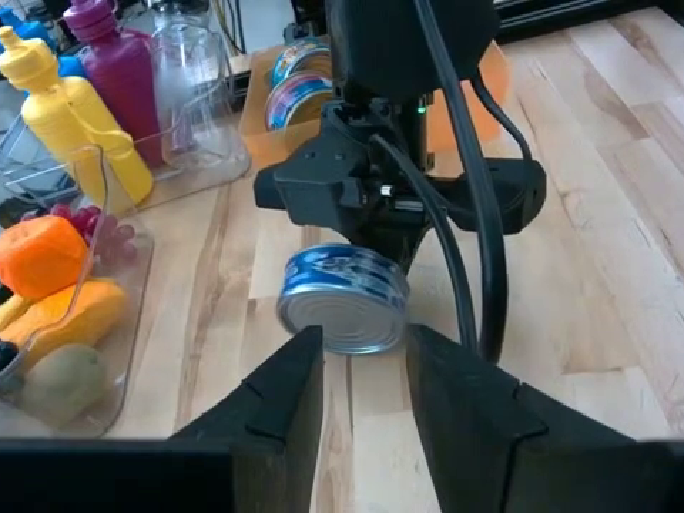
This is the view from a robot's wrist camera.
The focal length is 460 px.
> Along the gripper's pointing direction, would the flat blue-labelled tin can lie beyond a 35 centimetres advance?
No
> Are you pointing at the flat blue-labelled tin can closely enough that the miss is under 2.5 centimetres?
No
